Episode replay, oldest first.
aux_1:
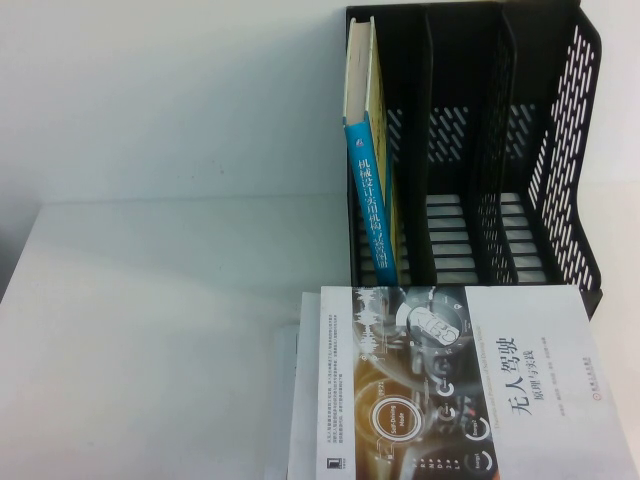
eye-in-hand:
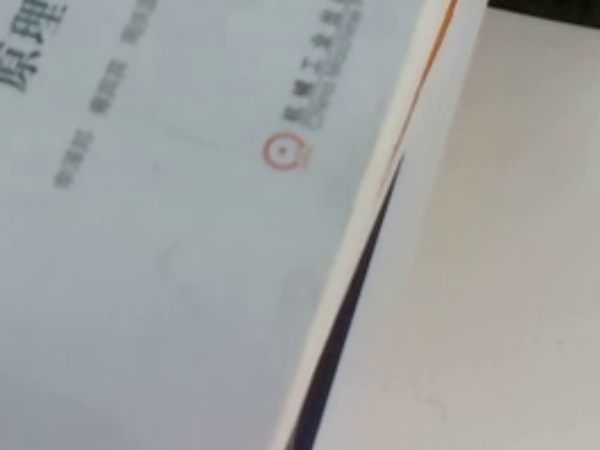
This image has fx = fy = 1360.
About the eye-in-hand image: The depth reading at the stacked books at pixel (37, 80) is 21.2 cm.
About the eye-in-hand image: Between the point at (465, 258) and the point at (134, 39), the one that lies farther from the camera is the point at (465, 258).
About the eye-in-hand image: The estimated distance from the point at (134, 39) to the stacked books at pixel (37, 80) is 1.7 cm.
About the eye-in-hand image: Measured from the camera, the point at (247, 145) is 20.7 cm away.
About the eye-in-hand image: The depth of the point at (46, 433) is 18.6 cm.
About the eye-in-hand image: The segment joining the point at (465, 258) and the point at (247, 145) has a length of 13.8 cm.
